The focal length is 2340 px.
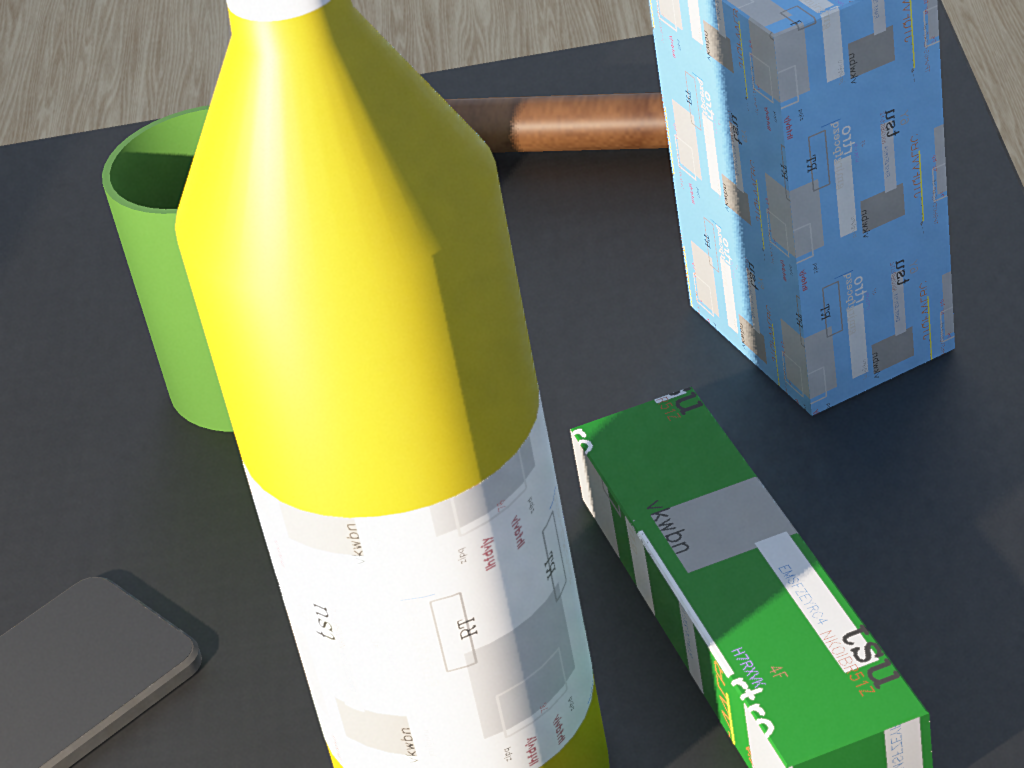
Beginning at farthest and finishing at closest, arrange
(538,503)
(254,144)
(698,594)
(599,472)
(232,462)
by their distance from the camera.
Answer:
1. (232,462)
2. (599,472)
3. (698,594)
4. (538,503)
5. (254,144)

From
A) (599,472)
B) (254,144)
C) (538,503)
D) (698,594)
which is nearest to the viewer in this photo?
(254,144)

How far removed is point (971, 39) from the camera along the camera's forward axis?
2230 millimetres

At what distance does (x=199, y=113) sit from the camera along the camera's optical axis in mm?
932

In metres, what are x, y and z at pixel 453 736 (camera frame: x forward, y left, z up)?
(0.697, 0.017, -0.105)

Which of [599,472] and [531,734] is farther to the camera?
[599,472]

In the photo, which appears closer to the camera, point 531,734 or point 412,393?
point 412,393

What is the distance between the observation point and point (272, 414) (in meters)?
0.630

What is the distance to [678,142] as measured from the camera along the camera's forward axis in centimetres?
89.9

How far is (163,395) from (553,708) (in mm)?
314

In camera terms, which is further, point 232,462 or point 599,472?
point 232,462

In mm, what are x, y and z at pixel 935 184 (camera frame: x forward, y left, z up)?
(858, -155, 73)

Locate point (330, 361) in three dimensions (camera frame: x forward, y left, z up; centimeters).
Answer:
(61.0, 4.7, 0.6)

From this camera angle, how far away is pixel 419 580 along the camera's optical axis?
25.90 inches

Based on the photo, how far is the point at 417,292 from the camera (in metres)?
0.604

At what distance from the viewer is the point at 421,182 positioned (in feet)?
1.969

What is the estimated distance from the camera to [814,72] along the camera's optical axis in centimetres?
80.5

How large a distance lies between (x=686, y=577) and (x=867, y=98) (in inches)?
7.19

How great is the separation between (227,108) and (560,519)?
0.172 meters

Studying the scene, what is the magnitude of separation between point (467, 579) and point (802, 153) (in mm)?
238

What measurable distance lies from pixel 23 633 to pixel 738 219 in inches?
11.99

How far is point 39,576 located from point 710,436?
0.261 metres

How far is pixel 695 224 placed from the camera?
3.007ft
